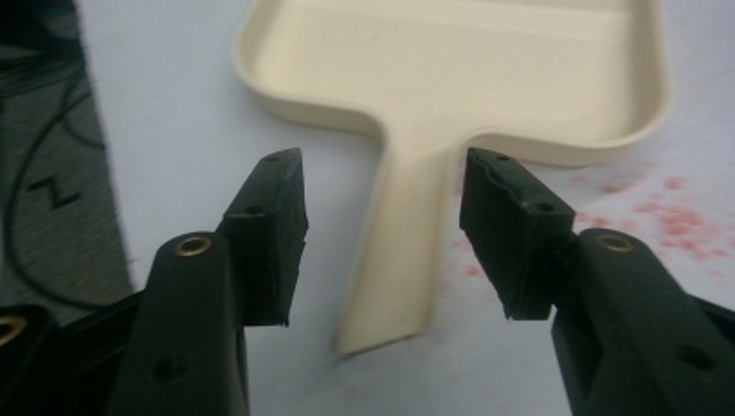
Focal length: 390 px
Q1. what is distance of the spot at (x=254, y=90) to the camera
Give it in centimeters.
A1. 16.3cm.

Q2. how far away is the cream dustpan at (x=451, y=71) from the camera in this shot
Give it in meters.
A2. 0.178m.

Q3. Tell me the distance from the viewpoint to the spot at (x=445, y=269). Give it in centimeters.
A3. 14.0cm.

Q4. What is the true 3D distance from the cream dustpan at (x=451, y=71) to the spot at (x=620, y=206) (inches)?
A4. 3.5in.

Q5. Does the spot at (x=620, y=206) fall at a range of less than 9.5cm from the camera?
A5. No.

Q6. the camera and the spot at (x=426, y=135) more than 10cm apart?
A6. Yes.

